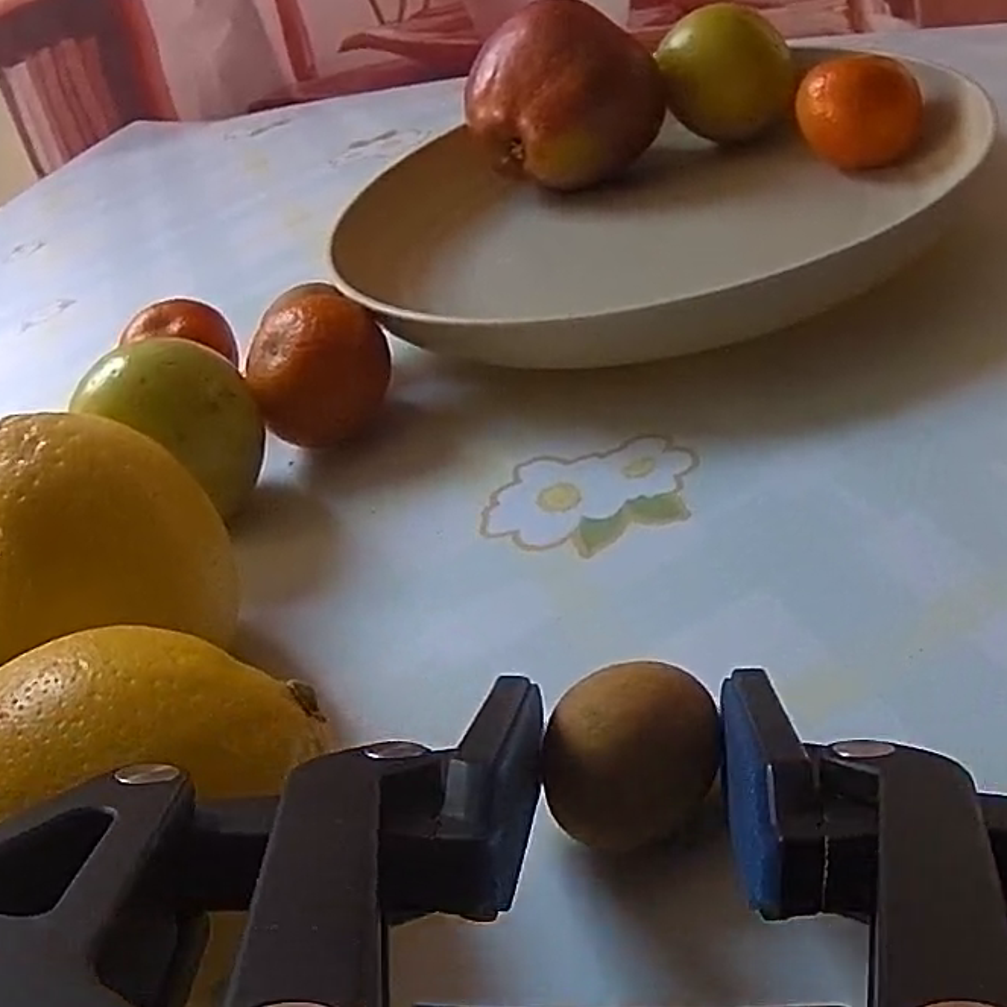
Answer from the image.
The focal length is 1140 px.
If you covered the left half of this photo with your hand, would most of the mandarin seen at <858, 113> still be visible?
yes
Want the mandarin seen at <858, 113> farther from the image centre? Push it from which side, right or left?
left
